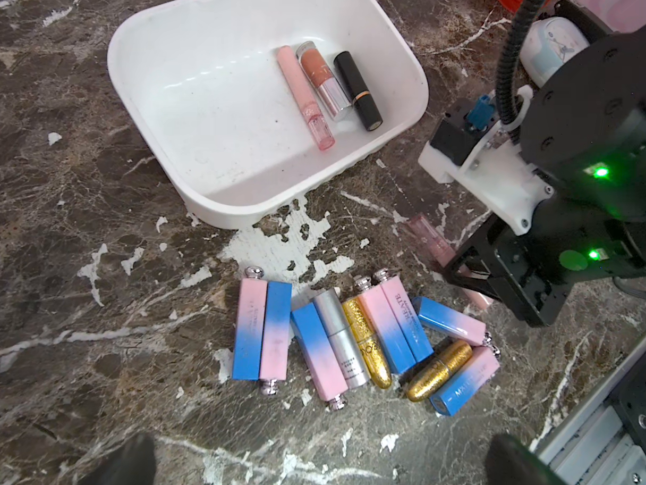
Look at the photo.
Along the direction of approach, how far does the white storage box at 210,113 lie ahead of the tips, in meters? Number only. 0.277
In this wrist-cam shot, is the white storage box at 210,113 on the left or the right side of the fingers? left
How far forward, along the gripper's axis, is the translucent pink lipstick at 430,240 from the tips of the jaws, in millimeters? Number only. 265
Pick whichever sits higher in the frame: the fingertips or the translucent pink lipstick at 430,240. the translucent pink lipstick at 430,240
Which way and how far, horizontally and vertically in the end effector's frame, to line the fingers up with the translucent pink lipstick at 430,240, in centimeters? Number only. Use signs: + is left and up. (-11.1, -6.8)
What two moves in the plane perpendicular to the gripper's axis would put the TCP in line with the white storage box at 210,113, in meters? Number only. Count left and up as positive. (0.099, 0.045)
